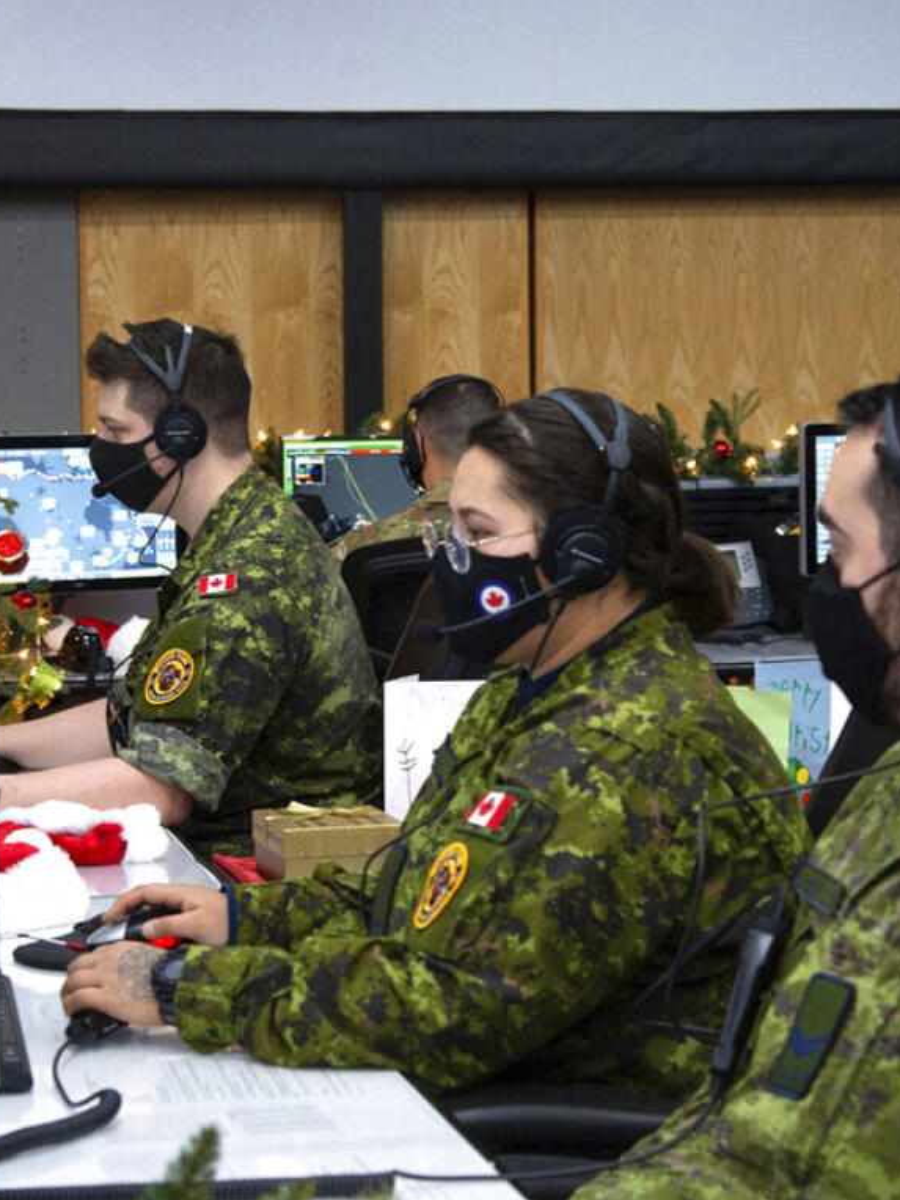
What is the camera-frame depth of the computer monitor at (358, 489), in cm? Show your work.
Edges: (283, 490), (419, 490)
Real size parallel to the image plane ≈ 39.1 cm
Size in the image = 419 - 283 = 136 px
Focal length ≈ 1870 px
Distance from the camera = focal length · real size / size in the image = 1870 · 39.1 / 136 = 537.6 cm
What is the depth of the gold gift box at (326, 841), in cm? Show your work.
Edges: (253, 842), (400, 828)
Real size parallel to the image plane ≈ 17.8 cm
Size in the image = √((400 - 253)² + (842 - 828)²) = 148 px
Distance from the camera = focal length · real size / size in the image = 1870 · 17.8 / 148 = 224.9 cm
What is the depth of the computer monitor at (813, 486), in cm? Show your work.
Edges: (812, 422), (809, 578)
Real size parallel to the image plane ≈ 37.8 cm
Size in the image = √((812 - 809)² + (578 - 422)²) = 156 px
Distance from the camera = focal length · real size / size in the image = 1870 · 37.8 / 156 = 453.1 cm
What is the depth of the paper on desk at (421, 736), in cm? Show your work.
Edges: (472, 680), (393, 818)
Real size parallel to the image plane ≈ 20.9 cm
Size in the image = √((472 - 393)² + (818 - 680)²) = 159 px
Distance from the camera = focal length · real size / size in the image = 1870 · 20.9 / 159 = 245.8 cm
